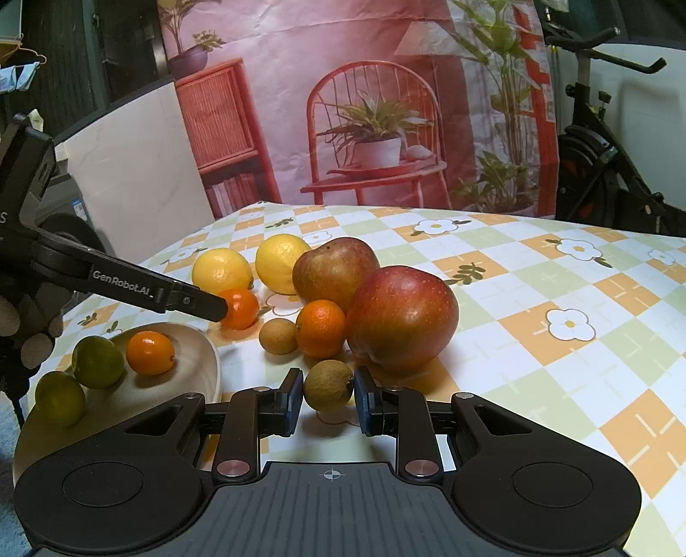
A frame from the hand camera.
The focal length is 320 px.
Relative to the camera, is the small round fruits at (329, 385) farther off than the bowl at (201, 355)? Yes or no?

no

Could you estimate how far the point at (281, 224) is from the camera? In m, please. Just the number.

0.505

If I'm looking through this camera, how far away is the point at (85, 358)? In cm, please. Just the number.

19.6

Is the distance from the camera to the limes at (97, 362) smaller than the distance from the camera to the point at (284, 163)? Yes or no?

yes

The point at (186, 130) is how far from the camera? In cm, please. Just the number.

75.2

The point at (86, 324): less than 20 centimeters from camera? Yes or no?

no

